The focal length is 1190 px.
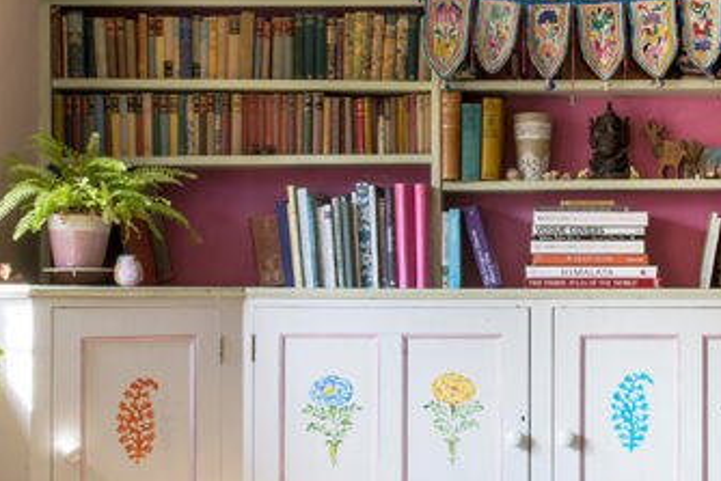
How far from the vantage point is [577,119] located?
4.02m

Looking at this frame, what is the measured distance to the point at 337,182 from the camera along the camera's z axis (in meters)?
4.15

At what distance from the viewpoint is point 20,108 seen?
3.91 metres

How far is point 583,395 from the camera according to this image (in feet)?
11.7

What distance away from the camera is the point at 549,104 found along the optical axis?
13.2ft

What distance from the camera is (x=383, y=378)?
3.63m

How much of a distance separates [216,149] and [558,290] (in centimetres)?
122

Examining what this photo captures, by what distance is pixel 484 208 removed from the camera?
4.04 meters

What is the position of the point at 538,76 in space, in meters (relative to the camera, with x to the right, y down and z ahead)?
(0.59, -0.54, 3.93)

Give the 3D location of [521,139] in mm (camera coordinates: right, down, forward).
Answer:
(528, -332, 3869)

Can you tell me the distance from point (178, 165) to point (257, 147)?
10.7 inches

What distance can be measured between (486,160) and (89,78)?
1.32 metres

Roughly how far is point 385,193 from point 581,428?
0.96 meters

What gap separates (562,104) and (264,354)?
4.32 ft

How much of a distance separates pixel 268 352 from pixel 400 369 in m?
0.41

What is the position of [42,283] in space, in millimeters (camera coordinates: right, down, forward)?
(-954, 136, 3777)

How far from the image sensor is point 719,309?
3.50 metres

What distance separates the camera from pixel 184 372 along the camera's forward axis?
3611 mm
